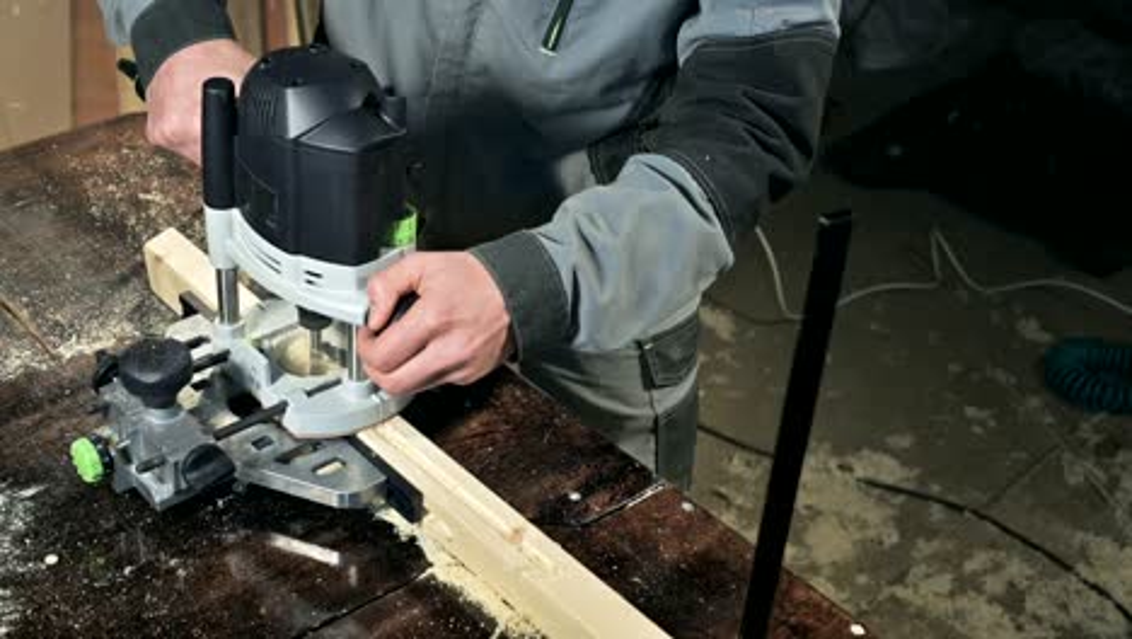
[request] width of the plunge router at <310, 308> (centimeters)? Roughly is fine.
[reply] 13 centimeters
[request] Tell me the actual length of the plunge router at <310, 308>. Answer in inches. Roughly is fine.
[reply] 11 inches
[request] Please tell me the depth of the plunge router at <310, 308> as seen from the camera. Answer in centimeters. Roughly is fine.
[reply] 117 centimeters
